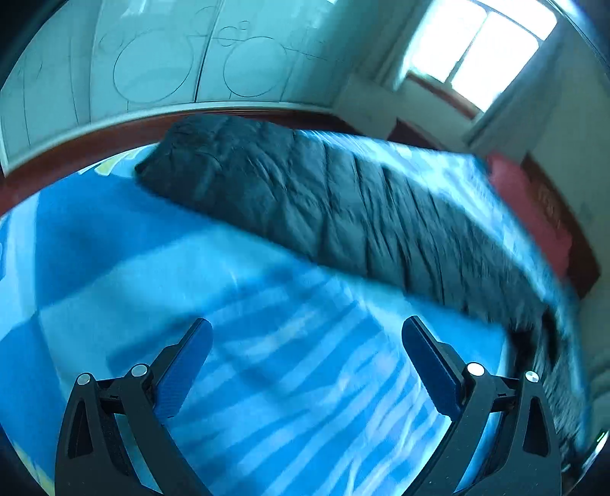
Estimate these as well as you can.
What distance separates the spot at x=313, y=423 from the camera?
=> 3.4 inches
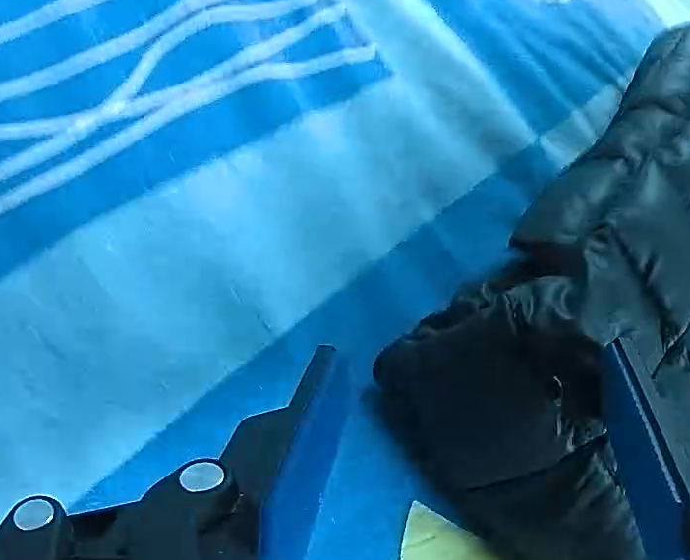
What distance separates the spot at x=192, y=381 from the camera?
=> 5.1 inches
